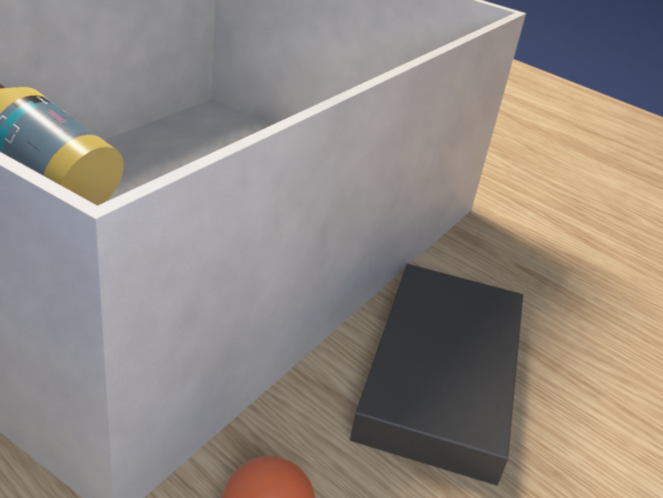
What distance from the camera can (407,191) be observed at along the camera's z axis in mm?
486

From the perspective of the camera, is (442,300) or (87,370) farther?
(442,300)

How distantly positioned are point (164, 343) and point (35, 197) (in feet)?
0.28

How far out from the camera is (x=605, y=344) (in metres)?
0.50

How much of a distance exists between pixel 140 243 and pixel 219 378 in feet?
0.39

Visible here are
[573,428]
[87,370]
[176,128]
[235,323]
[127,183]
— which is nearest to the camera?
[87,370]

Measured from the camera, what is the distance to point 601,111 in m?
0.87

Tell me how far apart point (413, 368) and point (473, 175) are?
8.86 inches

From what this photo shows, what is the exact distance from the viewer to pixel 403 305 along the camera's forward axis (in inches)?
18.58

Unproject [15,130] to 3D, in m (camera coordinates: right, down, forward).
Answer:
(-0.197, -0.074, 0.456)

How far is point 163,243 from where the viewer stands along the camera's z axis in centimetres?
28.7

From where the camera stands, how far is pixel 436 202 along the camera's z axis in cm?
54.5

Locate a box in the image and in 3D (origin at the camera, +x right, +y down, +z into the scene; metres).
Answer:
(444, 375), at (0.065, 0.073, 0.423)

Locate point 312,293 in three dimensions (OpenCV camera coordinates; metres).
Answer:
(-0.011, 0.026, 0.426)

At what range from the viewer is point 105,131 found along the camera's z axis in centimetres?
64.3

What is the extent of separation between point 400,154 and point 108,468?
0.803ft

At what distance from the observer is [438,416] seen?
0.40 m

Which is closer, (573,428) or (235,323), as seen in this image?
(235,323)
